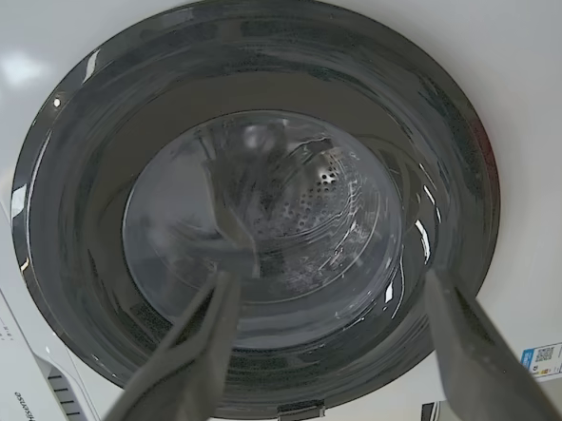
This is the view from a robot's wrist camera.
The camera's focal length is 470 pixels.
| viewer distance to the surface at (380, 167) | 0.507 m |
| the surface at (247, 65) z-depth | 0.438 m |
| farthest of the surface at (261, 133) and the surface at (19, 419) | The surface at (19, 419) |
